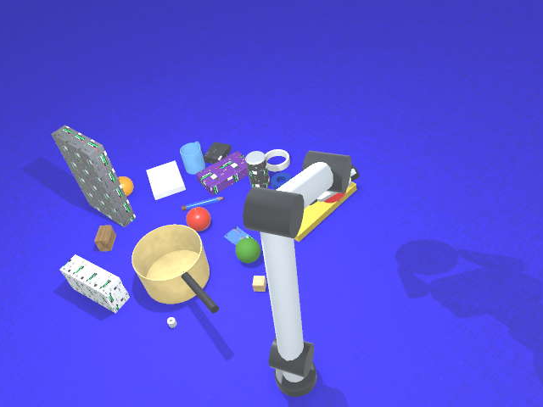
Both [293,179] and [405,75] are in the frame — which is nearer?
[293,179]

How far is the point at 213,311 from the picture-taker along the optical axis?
3.904 feet

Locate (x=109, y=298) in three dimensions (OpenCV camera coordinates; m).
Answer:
(-0.444, 0.258, 1.338)

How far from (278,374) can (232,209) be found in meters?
0.609

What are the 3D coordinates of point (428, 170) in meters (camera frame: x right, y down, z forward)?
(0.502, -0.105, 1.627)

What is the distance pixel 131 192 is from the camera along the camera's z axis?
1.707 meters

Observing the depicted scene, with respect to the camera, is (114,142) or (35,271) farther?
(114,142)

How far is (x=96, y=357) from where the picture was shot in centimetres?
129.0

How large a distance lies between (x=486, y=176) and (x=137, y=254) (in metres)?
1.086

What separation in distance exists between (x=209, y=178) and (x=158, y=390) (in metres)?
0.724

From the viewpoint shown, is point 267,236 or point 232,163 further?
point 232,163

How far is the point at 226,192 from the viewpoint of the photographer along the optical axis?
5.500 feet

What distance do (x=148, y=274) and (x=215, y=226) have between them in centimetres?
25.8

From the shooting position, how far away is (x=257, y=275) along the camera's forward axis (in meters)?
1.374

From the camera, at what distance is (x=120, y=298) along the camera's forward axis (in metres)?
1.382

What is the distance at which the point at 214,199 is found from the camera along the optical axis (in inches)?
64.38

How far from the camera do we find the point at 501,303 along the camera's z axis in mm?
1265
